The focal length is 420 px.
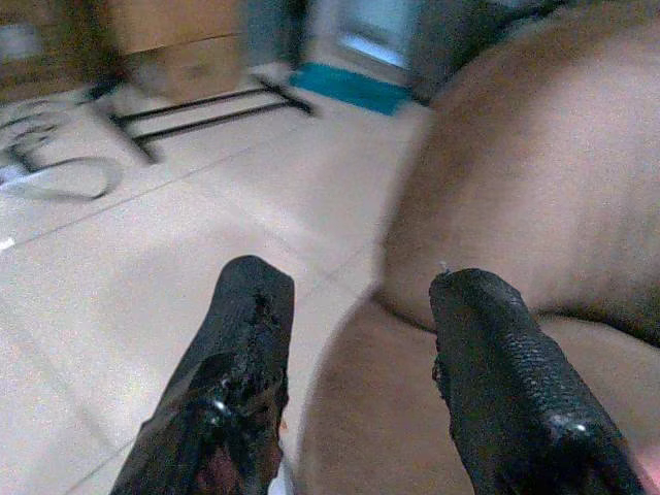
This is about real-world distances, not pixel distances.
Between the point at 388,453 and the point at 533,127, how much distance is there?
31.0cm

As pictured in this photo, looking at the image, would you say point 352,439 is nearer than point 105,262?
Yes

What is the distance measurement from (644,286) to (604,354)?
8.7cm

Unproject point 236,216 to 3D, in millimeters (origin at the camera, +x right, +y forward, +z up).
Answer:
(-249, 1102, 74)

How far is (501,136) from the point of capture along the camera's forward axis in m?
0.364

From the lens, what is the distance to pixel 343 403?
0.398 meters

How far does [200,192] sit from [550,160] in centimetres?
95.4

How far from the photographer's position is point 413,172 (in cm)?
39.3

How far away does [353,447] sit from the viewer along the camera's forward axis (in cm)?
36.9

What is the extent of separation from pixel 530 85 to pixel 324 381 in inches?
13.32

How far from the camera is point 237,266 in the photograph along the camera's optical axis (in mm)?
94

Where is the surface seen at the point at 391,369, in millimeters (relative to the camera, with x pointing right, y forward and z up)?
(60, 421, -126)

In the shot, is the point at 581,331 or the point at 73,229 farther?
the point at 73,229

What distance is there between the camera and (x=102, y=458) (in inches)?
26.34

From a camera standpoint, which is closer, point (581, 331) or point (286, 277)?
point (286, 277)

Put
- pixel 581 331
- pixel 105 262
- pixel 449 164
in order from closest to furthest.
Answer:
pixel 449 164 → pixel 581 331 → pixel 105 262

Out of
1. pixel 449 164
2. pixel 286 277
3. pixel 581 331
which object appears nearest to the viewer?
pixel 286 277

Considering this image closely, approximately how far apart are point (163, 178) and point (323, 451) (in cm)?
98.9

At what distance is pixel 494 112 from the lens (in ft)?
1.207

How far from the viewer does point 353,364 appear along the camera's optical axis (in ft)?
1.402

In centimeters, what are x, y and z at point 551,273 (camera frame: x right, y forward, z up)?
(23.3, 44.6, -3.1)

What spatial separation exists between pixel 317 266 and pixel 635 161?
2.314ft

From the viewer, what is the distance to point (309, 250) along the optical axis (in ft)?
3.444
